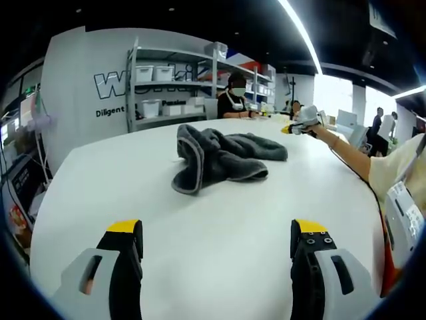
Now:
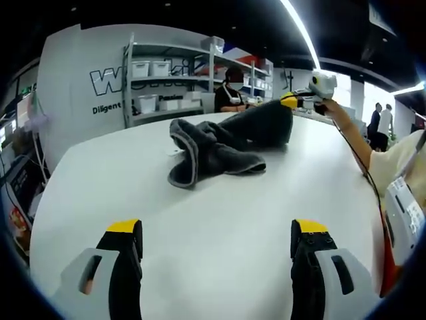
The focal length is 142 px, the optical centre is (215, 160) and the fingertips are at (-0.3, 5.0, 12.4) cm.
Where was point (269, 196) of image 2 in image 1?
[270, 202]
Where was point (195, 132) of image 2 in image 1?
[202, 138]
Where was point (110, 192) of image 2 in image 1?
[113, 195]
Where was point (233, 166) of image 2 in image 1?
[236, 173]
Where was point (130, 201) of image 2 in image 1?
[133, 205]
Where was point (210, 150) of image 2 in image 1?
[213, 157]
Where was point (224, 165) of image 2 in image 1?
[227, 172]
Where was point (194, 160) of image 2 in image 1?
[199, 167]
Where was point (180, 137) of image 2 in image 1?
[188, 142]
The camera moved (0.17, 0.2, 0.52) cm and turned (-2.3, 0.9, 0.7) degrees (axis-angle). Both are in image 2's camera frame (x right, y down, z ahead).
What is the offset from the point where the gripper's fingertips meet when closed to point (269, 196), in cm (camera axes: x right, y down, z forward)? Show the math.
In image 1: (270, 202)
Lens distortion: small
Corrected for the turn = (270, 202) rotated by (2.3, -0.9, -0.7) degrees = (267, 195)
Shift in x = 267 - 269 = -2 px, too small to triangulate
Depth: about 24.0 cm
Right of the camera: about 9.8 cm
Down from the camera: about 6.6 cm
From the fingertips = (right, down, depth) - fingertips = (9.8, 6.6, 24.0) - (-0.3, 5.0, 12.4) = (10.1, 1.6, 11.6) cm
Between the fingers? no
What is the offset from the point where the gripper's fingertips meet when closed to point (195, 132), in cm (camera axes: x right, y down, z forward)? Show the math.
In image 1: (202, 138)
Lens distortion: small
Corrected for the turn = (202, 138) rotated by (2.3, -0.9, -0.7) degrees = (199, 132)
Shift in x = 199 - 195 = 4 px, too small to triangulate
Depth: about 25.7 cm
Right of the camera: about -3.8 cm
Down from the camera: about -5.2 cm
From the fingertips = (right, down, depth) - fingertips = (-3.8, -5.2, 25.7) - (-0.3, 5.0, 12.4) = (-3.5, -10.2, 13.3) cm
Between the fingers? no
